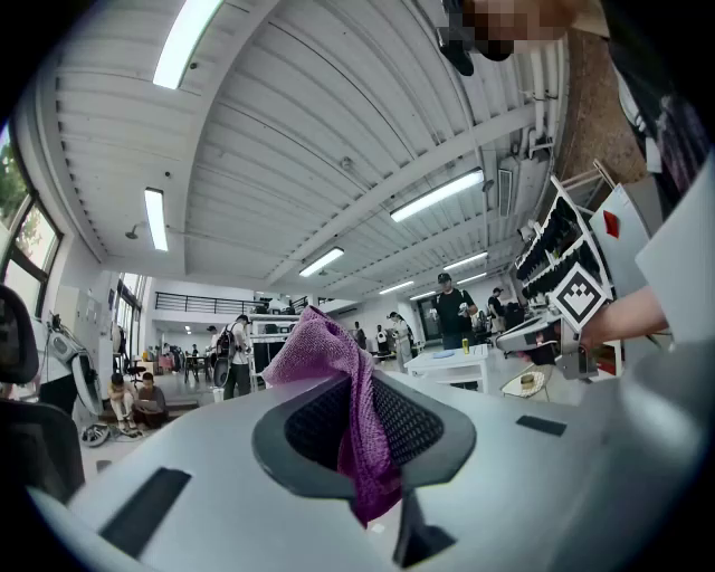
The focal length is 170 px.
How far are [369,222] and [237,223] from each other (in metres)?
2.062

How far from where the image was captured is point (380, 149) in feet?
4.851

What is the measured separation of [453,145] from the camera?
1.352 meters

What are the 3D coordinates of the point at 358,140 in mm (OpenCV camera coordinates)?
(2, -1460, 1358)

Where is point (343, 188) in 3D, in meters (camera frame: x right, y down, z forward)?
(-0.180, -1.251, 1.941)

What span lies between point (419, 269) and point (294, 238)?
3915mm

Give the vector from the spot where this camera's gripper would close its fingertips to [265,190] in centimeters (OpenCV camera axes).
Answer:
(-111.5, -121.8, 160.3)

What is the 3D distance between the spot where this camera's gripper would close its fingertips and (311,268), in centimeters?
319.3

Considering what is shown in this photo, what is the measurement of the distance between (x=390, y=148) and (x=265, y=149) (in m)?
1.268

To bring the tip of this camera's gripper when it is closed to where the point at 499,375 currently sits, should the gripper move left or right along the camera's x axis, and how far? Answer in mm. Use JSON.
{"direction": "right", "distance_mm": 2351}

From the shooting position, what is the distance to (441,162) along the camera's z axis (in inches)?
58.52

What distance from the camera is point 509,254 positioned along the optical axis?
4.138 metres

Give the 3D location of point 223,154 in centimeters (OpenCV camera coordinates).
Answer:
(-130.8, -130.2, 113.0)

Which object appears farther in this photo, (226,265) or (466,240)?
(466,240)

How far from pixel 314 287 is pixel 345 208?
10.178ft

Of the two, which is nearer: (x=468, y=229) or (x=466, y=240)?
(x=468, y=229)

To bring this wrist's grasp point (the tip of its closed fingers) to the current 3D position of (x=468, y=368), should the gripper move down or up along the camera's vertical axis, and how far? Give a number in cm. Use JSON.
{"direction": "down", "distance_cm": 83.1}

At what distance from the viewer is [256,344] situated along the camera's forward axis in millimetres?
2348

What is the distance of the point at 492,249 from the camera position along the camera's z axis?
4.033 meters

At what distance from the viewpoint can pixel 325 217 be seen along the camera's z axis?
2.407m

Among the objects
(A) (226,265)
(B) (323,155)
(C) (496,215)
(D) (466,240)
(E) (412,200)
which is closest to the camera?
(B) (323,155)

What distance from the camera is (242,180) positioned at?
148.8cm

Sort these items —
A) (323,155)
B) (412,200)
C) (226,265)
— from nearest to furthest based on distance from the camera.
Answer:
(323,155) < (412,200) < (226,265)

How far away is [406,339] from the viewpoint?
375.6 centimetres

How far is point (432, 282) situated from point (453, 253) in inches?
48.18

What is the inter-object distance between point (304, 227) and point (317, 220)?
265mm

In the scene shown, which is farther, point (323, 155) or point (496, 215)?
point (496, 215)
